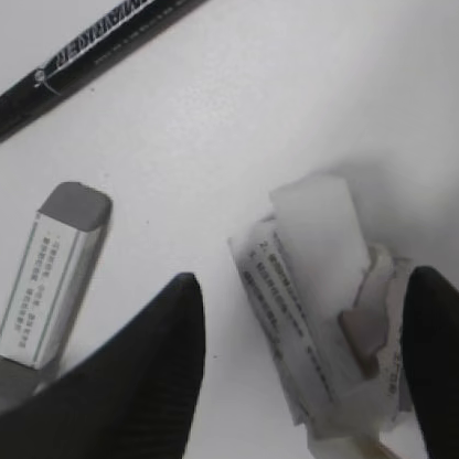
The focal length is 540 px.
Query: Is the eraser at [71, 222] less than 1.6 inches from where the fingers end? Answer in JSON.
Result: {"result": false}
